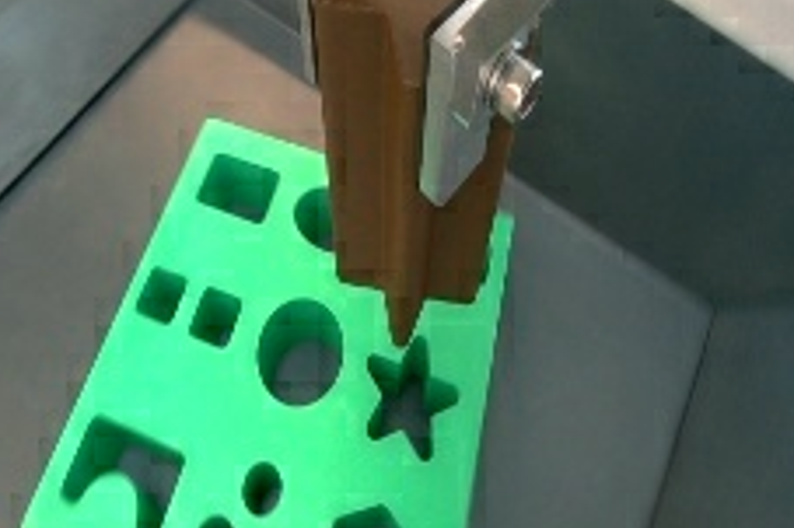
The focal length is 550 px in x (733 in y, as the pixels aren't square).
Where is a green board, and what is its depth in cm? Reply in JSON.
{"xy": [232, 452], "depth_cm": 30.8}
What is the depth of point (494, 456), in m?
0.353
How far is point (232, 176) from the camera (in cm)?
40.8
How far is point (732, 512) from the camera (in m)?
0.301
